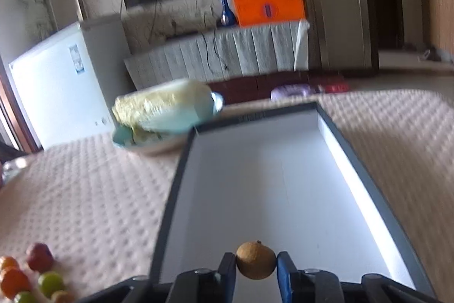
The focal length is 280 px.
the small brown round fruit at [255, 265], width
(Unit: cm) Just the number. 1.8
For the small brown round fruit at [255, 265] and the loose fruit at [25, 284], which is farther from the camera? loose fruit
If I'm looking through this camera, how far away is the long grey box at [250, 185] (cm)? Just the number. 29.9
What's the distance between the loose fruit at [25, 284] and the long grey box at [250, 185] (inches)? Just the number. 11.0
